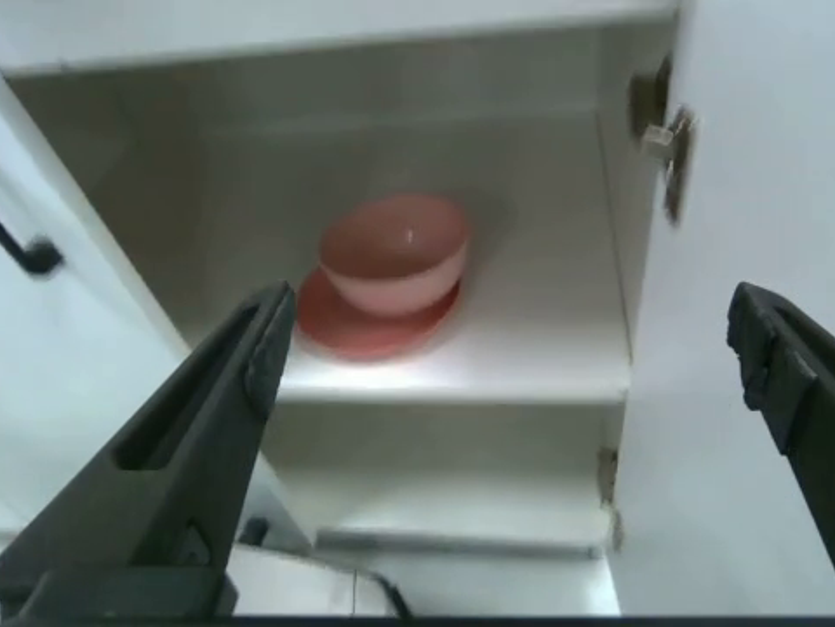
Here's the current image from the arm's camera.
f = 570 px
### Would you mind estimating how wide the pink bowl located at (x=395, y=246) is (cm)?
about 13.7 centimeters

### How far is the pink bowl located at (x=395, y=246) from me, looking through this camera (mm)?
about 571 millimeters

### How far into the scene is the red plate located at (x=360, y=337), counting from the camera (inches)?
about 20.2 inches

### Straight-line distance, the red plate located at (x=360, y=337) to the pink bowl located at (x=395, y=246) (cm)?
about 10.8 centimeters

